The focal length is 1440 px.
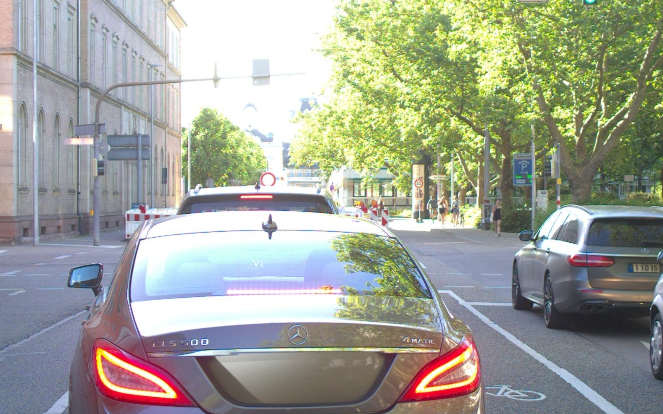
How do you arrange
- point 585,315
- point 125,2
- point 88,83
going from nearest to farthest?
point 585,315, point 88,83, point 125,2

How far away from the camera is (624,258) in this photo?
16.1m

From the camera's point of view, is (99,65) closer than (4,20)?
No

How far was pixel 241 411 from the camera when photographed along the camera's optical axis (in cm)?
571

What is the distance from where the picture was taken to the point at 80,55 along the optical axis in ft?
177

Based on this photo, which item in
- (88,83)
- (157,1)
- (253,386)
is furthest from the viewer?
(157,1)

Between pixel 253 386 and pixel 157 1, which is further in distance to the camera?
pixel 157 1

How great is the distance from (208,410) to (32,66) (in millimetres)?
41027

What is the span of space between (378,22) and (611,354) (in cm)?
5820

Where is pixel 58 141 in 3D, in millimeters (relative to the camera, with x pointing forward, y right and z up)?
(49921, -9480, 2245)

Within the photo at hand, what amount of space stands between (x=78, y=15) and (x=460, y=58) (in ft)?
62.4

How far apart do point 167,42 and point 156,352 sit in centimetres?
7521

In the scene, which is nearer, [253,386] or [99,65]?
[253,386]

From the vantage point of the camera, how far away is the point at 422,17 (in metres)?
70.4

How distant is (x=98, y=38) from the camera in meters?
56.7

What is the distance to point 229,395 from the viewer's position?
222 inches

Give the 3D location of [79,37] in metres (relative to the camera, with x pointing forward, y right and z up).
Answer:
(53.92, -9.43, 6.33)

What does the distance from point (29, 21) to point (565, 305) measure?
102 ft

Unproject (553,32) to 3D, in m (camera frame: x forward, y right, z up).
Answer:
(54.20, 8.32, 6.50)

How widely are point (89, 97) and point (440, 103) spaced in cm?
2755

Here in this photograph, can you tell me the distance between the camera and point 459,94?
69.9m

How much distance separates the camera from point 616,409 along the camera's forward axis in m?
10.5

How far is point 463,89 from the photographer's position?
2603 inches
